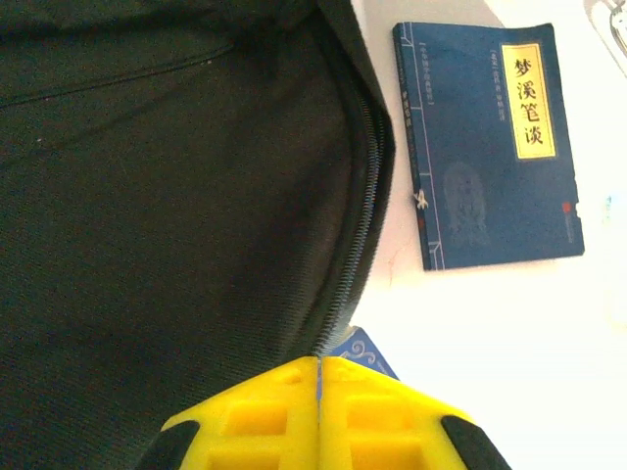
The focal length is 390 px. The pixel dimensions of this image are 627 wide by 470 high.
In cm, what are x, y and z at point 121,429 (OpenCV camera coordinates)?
(-7.8, 8.0, 15.6)

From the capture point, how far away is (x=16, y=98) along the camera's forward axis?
196mm

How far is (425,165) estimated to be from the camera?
0.28 metres

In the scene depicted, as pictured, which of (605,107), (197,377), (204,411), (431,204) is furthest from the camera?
(605,107)

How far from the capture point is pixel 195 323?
173 mm

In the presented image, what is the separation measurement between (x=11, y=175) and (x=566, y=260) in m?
0.38

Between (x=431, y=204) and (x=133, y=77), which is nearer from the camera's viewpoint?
(x=133, y=77)

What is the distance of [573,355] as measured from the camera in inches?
12.09

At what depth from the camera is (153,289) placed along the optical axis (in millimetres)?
181

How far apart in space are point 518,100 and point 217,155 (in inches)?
9.47

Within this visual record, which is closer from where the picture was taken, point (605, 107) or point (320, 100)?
point (320, 100)

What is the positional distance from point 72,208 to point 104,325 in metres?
0.06

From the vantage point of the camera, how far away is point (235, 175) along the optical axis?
20.3 cm

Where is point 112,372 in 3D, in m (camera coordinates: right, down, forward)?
(-0.087, 0.060, 0.165)

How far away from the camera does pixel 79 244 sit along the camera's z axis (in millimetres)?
182

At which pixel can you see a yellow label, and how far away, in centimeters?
(530,102), 30.0 centimeters

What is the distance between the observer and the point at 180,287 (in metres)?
0.18

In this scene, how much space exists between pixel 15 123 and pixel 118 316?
11.3 centimetres
